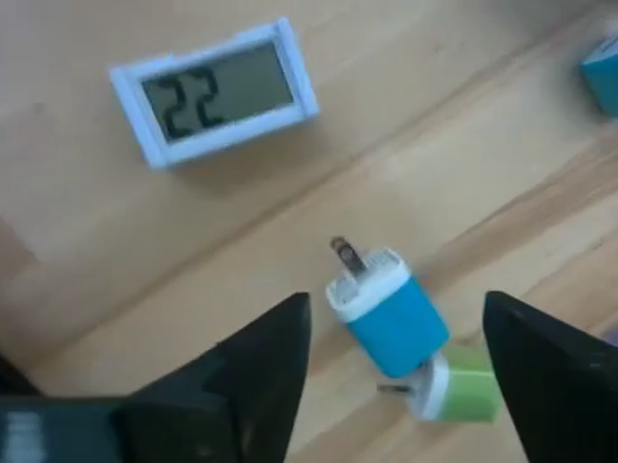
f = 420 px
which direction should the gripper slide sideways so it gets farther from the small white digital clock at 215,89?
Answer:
right
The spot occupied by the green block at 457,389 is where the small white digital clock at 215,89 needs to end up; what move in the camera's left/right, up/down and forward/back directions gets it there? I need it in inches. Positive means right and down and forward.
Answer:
[3.7, 4.6, 1.2]
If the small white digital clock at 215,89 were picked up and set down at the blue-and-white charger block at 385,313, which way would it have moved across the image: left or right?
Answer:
right
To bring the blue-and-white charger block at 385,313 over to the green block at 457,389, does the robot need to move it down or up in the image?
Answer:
down
